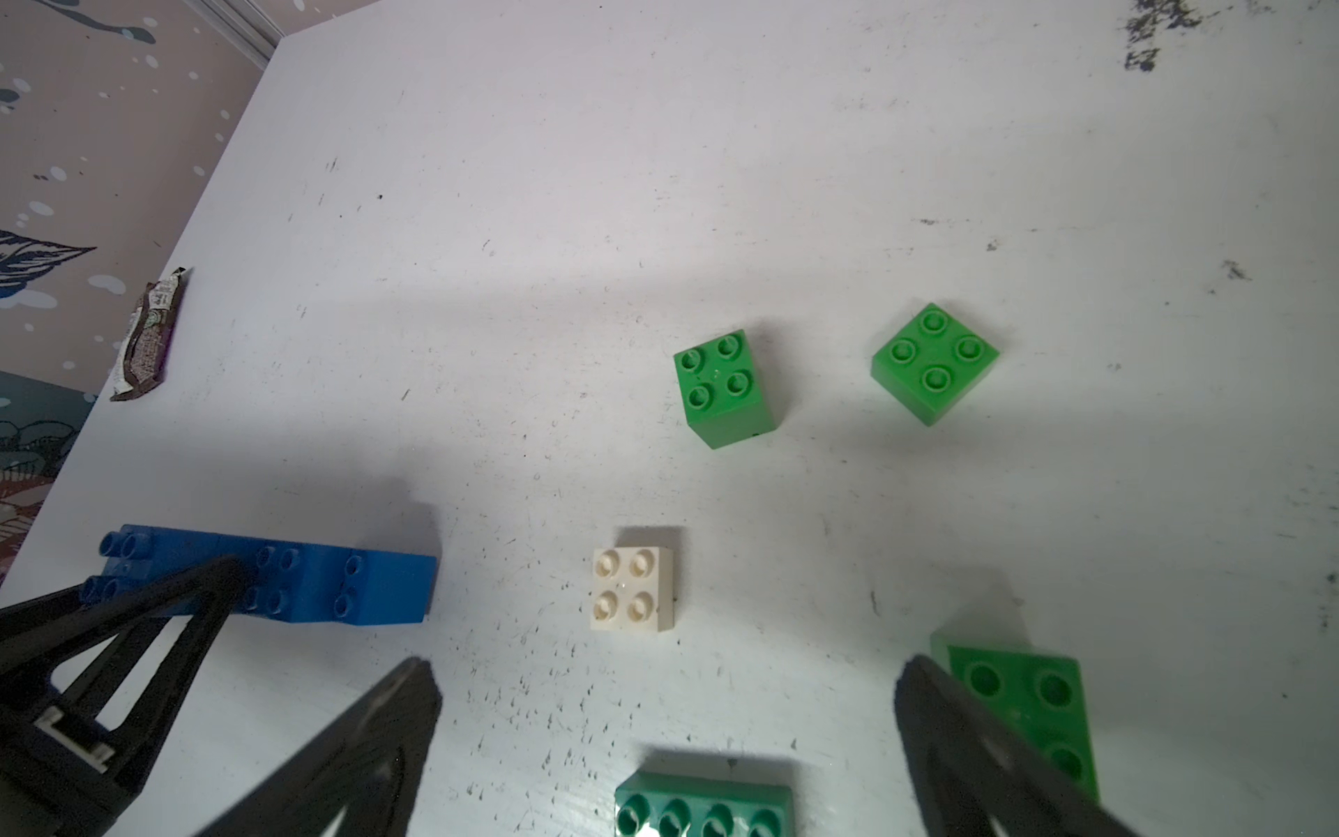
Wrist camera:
Between the green cube and the blue lego assembly, the one lying at greater depth is the blue lego assembly.
As the crow flies, the dark green long brick near x=703, y=804 to the lighter green long brick near x=1029, y=703 is 11.0 cm.
Of the lighter green long brick near x=1029, y=703 and the white brick near x=631, y=589, the lower depth value goes to the lighter green long brick.
The camera sees the dark green long brick near x=703, y=804 at a depth of 16.8 cm.
